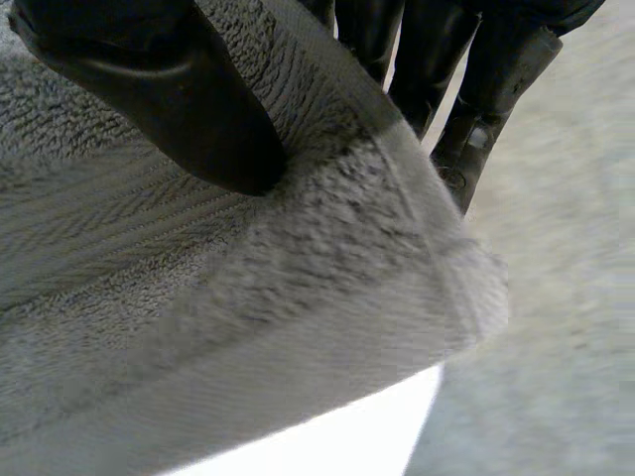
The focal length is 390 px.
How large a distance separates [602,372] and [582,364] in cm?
2.5

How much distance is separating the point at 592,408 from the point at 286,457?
0.498 meters

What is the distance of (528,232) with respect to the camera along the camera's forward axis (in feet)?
1.790

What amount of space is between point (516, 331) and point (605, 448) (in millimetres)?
209

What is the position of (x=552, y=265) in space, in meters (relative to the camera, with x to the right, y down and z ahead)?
(0.332, 0.043, 0.542)

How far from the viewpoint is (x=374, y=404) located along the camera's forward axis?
18.22 inches

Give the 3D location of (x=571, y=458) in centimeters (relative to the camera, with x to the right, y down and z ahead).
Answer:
(40.0, 34.8, 60.1)

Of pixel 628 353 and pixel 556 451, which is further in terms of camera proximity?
pixel 556 451

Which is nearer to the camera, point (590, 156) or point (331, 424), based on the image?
point (331, 424)

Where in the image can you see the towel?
(219, 298)

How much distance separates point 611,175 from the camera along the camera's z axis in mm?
480

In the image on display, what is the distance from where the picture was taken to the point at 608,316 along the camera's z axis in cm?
52.4

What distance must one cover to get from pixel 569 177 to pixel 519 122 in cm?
9.5

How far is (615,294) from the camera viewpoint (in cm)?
51.3

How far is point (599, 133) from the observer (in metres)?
0.475

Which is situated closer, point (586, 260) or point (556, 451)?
point (586, 260)

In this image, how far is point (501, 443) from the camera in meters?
0.653

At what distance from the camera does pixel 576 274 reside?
529mm
